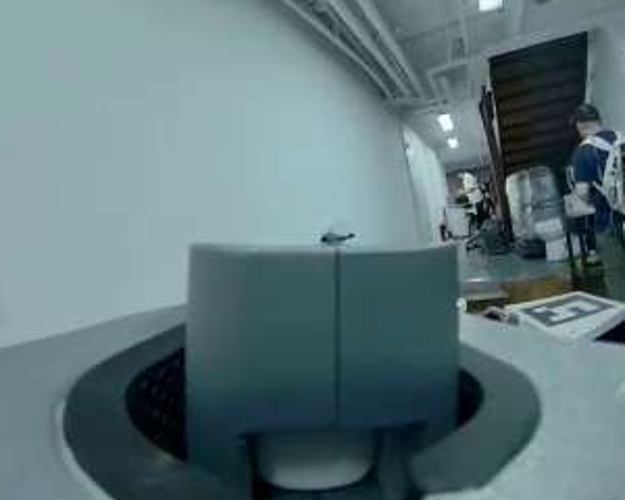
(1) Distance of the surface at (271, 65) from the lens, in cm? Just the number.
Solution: 149.3
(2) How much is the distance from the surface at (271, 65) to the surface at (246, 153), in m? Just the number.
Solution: 0.606
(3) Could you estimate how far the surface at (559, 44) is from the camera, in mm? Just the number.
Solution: 2464
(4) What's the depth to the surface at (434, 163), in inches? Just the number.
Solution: 183.6
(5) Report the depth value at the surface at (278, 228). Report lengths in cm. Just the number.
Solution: 150.1
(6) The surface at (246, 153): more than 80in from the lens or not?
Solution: no
